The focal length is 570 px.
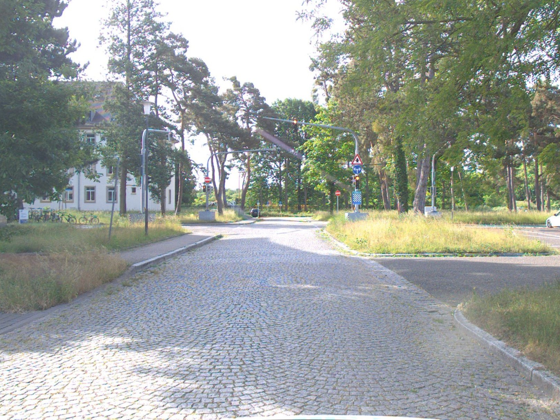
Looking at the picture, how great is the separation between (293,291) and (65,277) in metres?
4.03

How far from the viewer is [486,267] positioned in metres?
14.0

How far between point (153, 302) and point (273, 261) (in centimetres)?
629

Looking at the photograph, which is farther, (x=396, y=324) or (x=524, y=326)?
(x=396, y=324)

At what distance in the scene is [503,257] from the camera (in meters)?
17.4

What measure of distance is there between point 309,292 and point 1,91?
24.2 feet

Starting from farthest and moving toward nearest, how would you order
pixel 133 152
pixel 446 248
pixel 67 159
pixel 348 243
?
pixel 133 152
pixel 348 243
pixel 446 248
pixel 67 159

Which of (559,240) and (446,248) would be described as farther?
(559,240)

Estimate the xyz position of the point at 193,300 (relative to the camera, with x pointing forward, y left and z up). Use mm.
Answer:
(9375, 1420, -1423)

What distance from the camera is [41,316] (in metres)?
8.74

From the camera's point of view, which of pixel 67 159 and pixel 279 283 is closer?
pixel 279 283

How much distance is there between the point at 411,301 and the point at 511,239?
38.7 feet

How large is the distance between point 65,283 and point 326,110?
199ft

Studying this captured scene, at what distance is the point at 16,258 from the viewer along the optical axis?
13790 millimetres

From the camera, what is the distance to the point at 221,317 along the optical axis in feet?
26.0

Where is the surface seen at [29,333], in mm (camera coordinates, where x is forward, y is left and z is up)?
(7539, 3252, -1537)

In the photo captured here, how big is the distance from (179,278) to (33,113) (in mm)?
4379

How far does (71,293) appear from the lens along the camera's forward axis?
32.7 ft

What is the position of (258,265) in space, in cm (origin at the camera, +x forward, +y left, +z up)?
(1483, 57, -137)

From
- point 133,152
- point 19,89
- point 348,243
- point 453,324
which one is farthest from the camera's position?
point 133,152

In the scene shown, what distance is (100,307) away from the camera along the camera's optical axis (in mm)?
9211

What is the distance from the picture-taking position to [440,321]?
7.89 m

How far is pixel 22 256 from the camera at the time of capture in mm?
14111
